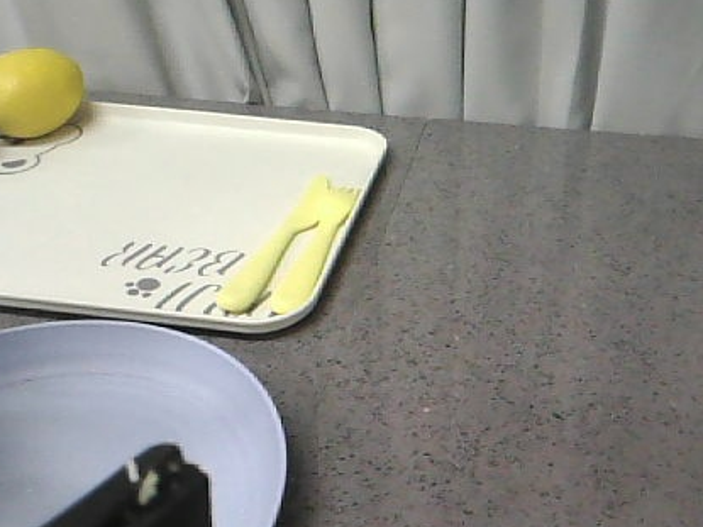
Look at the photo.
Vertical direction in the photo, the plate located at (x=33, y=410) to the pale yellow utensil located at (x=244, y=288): up.
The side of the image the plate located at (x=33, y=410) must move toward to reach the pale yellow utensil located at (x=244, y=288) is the right.
